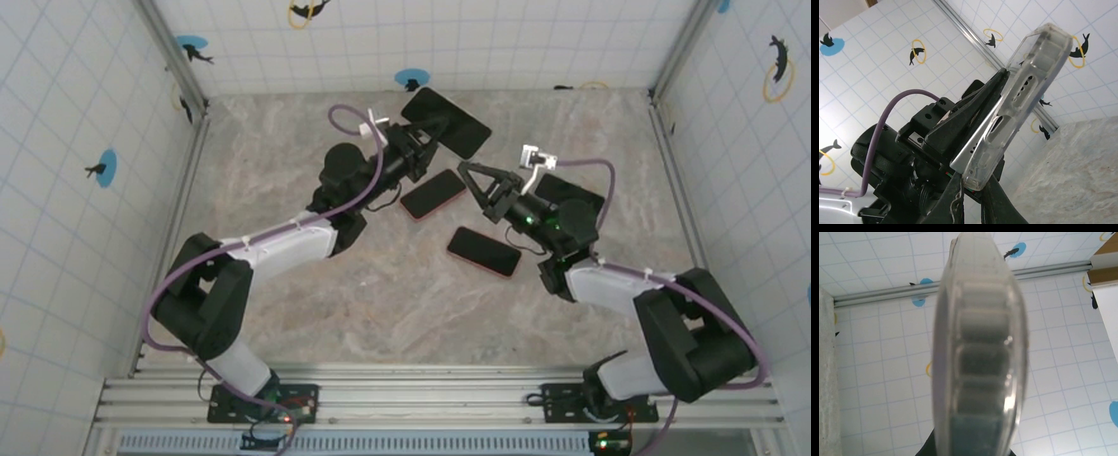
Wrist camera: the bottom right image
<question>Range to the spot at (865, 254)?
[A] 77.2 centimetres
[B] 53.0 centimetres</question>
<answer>B</answer>
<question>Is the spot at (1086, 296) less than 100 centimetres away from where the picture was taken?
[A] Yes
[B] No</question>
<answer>A</answer>
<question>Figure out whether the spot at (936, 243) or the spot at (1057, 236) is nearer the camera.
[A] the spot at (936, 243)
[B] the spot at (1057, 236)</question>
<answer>A</answer>
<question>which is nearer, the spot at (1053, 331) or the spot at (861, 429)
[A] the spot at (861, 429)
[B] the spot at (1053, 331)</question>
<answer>A</answer>
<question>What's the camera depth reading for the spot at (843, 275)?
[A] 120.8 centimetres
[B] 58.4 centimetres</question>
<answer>B</answer>
